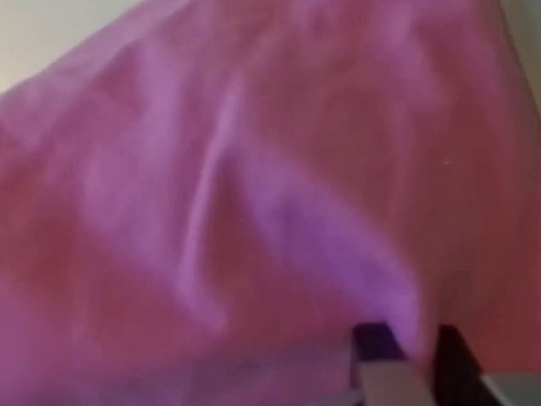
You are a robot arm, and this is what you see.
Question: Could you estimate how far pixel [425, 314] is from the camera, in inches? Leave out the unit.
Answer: 6.3

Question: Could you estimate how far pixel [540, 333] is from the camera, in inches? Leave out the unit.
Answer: 6.6

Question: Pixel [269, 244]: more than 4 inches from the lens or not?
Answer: yep

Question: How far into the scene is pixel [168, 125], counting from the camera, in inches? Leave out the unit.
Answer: 7.1

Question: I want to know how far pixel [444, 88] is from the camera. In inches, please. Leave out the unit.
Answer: 6.8

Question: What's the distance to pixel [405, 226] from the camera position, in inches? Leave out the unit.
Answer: 6.4

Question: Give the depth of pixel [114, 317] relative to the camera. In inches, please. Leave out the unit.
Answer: 6.8

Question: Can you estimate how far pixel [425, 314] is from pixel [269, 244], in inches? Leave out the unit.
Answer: 1.4

